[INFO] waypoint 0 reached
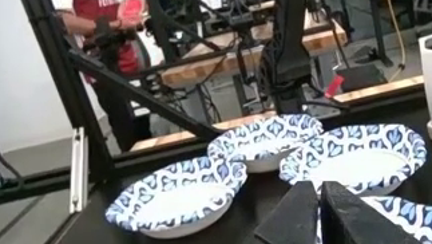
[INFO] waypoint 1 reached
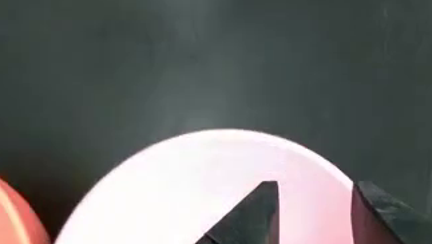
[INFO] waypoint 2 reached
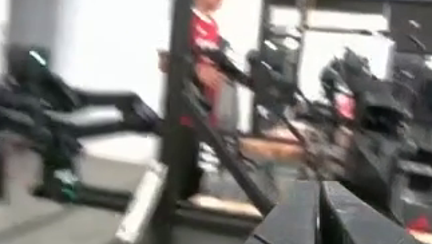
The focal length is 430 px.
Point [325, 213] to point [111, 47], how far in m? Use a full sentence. The distance separating point [325, 213] and point [111, 47] is roughly 4.369 metres.
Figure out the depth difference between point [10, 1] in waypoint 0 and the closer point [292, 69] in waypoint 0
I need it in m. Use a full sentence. The camera's distance to point [10, 1] in waypoint 0 is greater than its distance to point [292, 69] in waypoint 0 by 3.972 metres.
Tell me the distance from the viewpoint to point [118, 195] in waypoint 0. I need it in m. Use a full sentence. Relative to the camera, point [118, 195] in waypoint 0 sits at a depth of 0.769 metres.
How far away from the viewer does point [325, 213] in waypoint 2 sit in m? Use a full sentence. The estimated depth of point [325, 213] in waypoint 2 from the camera is 0.089 metres.
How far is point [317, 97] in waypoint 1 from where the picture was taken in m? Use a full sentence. The camera is separated from point [317, 97] in waypoint 1 by 0.269 metres.
